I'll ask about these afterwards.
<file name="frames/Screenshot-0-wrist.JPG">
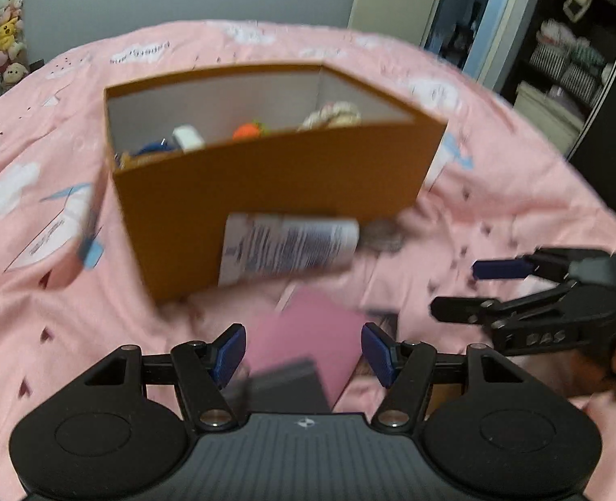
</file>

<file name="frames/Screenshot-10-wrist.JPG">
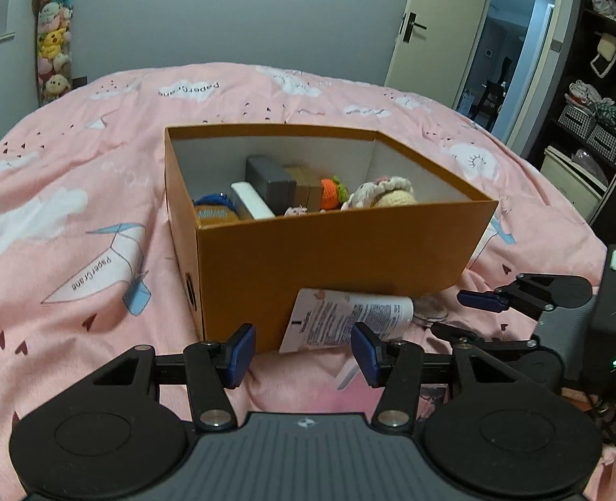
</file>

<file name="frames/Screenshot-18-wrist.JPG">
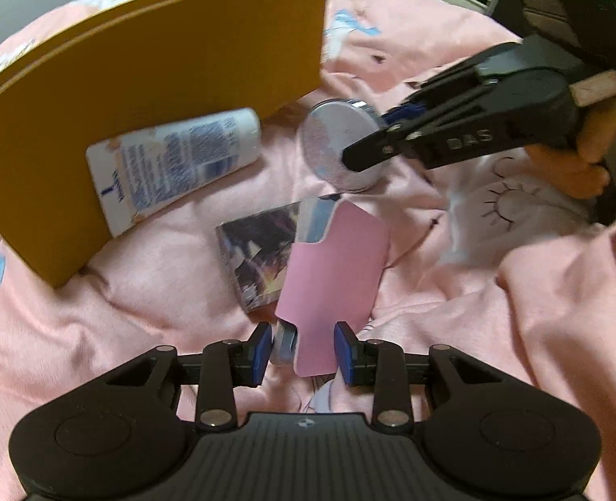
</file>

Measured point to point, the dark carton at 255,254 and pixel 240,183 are 0.055 m apart.
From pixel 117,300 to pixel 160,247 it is 0.043 m.
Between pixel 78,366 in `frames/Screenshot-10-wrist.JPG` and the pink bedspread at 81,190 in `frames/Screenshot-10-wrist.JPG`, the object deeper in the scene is the pink bedspread at 81,190 in `frames/Screenshot-10-wrist.JPG`.
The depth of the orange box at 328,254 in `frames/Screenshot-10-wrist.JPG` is 0.189 m.
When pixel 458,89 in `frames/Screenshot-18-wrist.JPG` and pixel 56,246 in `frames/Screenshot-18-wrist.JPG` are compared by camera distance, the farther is pixel 458,89 in `frames/Screenshot-18-wrist.JPG`.
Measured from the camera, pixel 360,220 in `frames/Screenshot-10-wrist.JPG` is 0.184 m away.
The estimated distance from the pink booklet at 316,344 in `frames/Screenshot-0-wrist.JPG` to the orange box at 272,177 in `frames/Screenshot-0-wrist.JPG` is 0.122 m.
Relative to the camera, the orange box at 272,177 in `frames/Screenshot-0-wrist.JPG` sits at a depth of 0.194 m.
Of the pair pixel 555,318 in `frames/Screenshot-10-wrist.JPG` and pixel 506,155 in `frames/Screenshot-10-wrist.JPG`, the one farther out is pixel 506,155 in `frames/Screenshot-10-wrist.JPG`.
